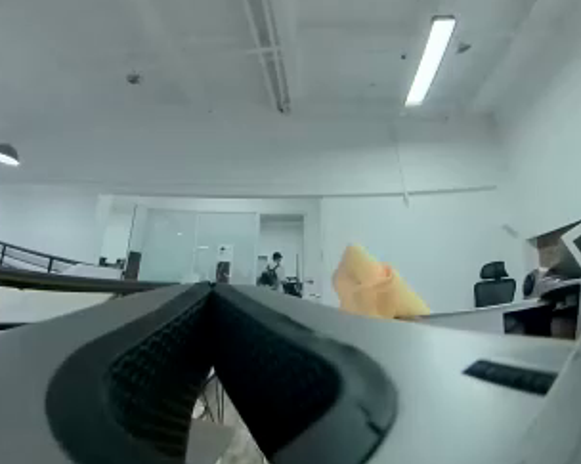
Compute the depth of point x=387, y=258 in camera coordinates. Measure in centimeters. 370.3 centimeters
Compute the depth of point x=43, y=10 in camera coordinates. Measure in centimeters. 171.5 centimeters
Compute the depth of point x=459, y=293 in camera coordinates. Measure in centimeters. 358.1 centimeters
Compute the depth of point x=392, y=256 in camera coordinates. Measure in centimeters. 369.7 centimeters
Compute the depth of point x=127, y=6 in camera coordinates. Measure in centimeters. 193.8 centimeters
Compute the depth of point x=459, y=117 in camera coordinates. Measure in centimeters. 368.8 centimeters
